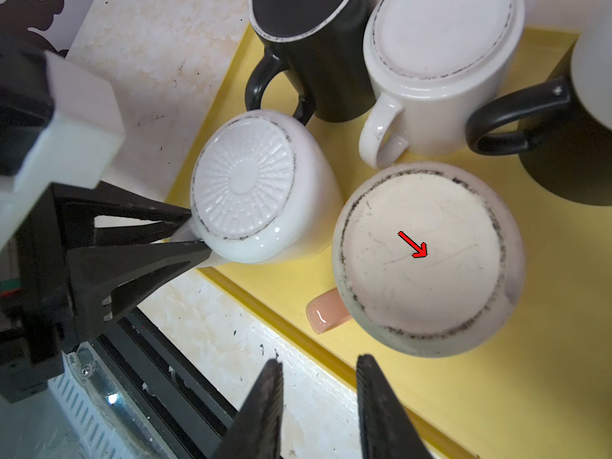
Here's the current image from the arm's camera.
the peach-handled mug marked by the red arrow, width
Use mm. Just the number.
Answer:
78
